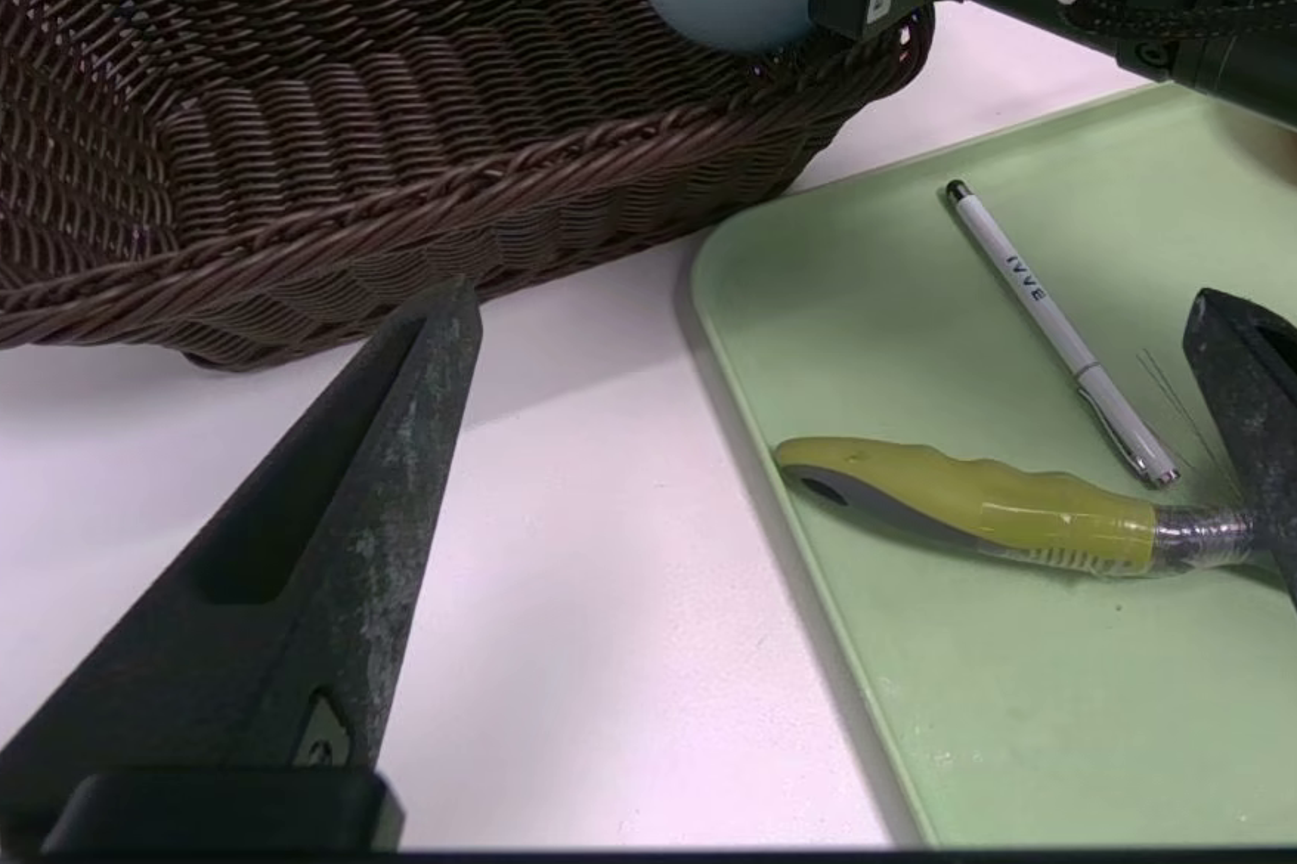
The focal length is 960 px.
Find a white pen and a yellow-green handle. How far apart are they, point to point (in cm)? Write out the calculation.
White pen: pixel (1142, 452), depth: about 31.8 cm
Yellow-green handle: pixel (1049, 519), depth: about 28.4 cm
Difference in the image plane: about 4.5 cm
Depth difference = 31.8 - 28.4 = 3.4 cm
Straight-line distance = sqrt(difference in the image plane^2 + depth difference^2) = sqrt(4.5^2 + 3.4^2) = 5.6 cm
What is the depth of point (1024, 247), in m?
0.368
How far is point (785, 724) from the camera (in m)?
0.282
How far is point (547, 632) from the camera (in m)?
0.295
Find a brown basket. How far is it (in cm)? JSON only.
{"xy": [288, 80], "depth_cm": 39.3}
